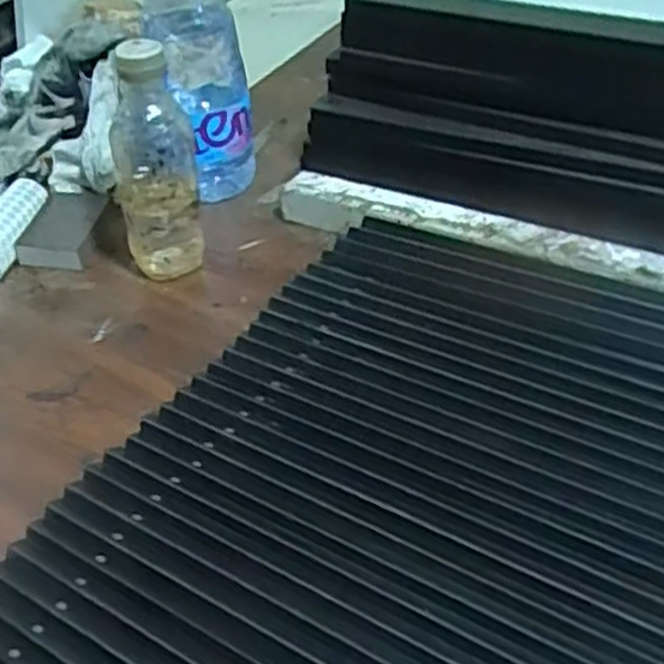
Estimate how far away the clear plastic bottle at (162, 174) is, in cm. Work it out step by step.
Opposite edges: (140, 38), (168, 280)
Actual size ≈ 21.5 cm
Size in pixels = √((168 − 140)² + (280 − 38)²) = 244 px
Focal length ≈ 820 px
Distance from the camera = focal length × actual size ÷ size in pixels = 820 × 21.5 ÷ 244 = 72.3 cm
